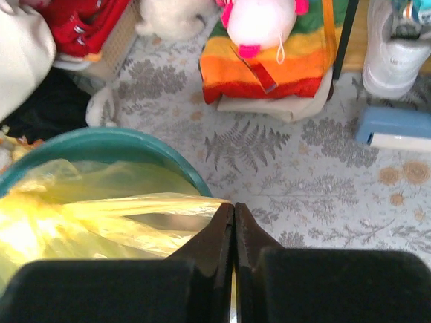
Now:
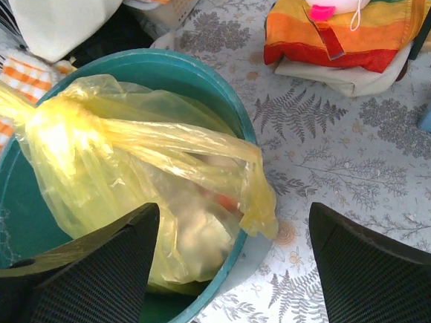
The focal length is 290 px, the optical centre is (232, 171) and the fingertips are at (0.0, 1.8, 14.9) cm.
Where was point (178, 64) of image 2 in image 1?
[125, 138]
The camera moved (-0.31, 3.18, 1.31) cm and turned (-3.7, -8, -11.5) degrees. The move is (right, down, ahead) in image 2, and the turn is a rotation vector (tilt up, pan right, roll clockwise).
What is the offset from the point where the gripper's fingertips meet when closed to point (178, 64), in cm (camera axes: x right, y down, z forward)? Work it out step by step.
In image 1: (125, 138)
Lens distortion: small
Without the rotation = (125, 138) rotated by (3.7, 8, 11.5) degrees = (178, 104)
Disparity in y = 104 − 64 = 40 px
Pixels from centre = 104 − 171 = -67 px
Depth = (focal length × move down − pixels from centre × move ahead) / disparity = (290 × 3.18 − (-67) × 1.31) / 40 = (922.2 − (-87.77)) / 40 = 1009.97 / 40 = 25.2 cm
Right of the camera = (x − centre x) × depth / focal length = (178 − 232) × 25.2 / 290 = -4.7 cm
Down from the camera = (y − centre y) × depth / focal length = (64 − 171) × 25.2 / 290 = -9.3 cm
Offset = (right, down, depth) − fingertips = (-4.7, -9.3, 25.2) − (0.0, 1.8, 14.9) = (-4.7, -11.1, 10.3) cm
Between the fingers? no
